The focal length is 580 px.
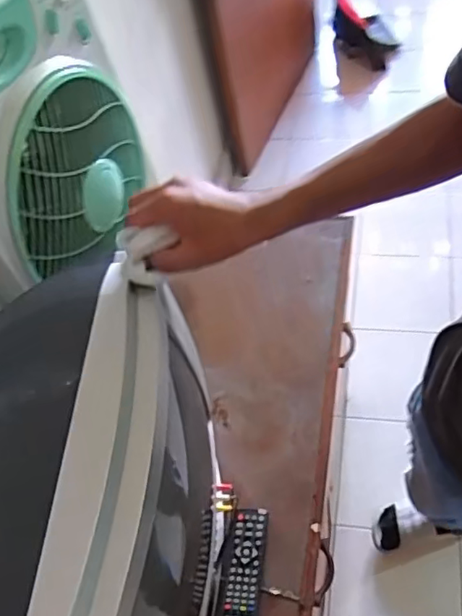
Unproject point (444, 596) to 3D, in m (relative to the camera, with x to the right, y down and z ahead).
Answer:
(0.503, 0.681, 1.290)

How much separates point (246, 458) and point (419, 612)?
775 mm

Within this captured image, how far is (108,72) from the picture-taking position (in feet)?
7.511

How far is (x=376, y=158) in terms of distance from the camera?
1.698ft

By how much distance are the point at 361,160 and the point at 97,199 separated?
0.457 m

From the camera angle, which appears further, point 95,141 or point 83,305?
point 95,141

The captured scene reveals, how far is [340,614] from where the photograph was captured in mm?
1283

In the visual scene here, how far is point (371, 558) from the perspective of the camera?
1348 millimetres

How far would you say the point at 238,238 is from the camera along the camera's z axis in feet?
1.765

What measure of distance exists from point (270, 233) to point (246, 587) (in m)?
0.445

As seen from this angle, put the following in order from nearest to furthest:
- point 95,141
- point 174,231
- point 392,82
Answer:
point 174,231 < point 95,141 < point 392,82

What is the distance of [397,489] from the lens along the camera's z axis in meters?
1.437

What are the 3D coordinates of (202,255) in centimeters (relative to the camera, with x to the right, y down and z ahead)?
(-2.5, -4.7, 54.7)

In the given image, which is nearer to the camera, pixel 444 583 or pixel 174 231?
pixel 174 231

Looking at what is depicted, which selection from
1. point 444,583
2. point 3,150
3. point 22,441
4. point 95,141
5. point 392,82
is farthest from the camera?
point 392,82

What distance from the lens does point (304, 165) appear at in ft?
7.673

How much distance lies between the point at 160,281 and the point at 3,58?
364mm

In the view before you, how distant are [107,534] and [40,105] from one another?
0.522 meters

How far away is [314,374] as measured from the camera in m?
0.890

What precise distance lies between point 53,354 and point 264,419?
0.412m

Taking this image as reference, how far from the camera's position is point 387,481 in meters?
1.447

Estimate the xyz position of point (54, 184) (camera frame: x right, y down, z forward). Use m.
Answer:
(-0.227, -0.158, 0.780)
